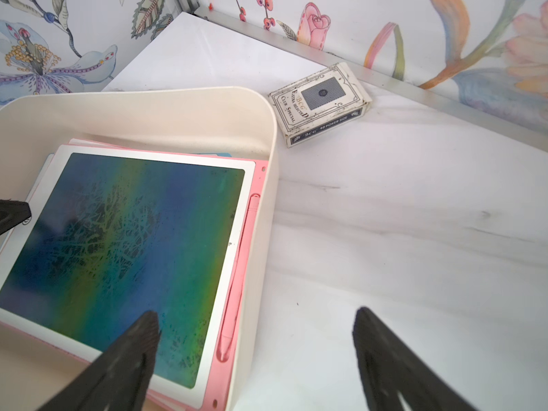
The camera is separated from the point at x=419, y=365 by 8 cm.
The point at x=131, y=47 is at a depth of 39 cm.
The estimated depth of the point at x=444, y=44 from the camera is 24 cm.
